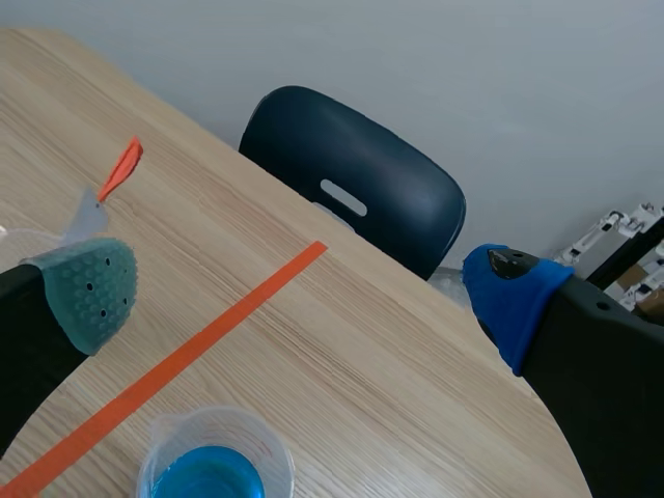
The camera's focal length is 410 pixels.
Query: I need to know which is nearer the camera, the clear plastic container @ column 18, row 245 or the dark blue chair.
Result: the clear plastic container
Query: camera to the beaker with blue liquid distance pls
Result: around 307 mm
